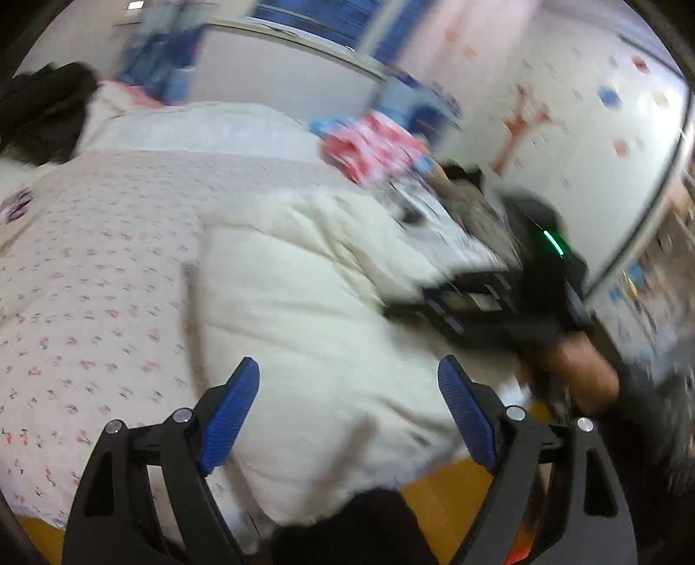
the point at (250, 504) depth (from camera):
167 millimeters
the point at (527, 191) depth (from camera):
1200 millimeters
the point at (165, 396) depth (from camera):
207 millimeters
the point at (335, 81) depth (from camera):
969 millimeters
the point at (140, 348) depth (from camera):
222 millimeters
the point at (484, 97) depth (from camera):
1213 millimeters
